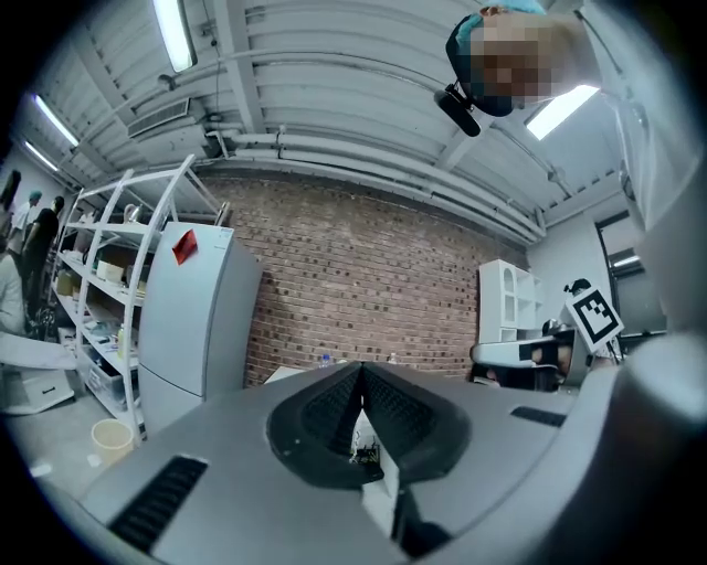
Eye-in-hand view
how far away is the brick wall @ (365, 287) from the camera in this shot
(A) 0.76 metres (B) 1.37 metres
(B) 1.37 metres
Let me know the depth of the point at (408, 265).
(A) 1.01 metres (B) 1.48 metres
(B) 1.48 metres
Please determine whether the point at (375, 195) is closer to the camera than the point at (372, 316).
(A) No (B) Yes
(A) No
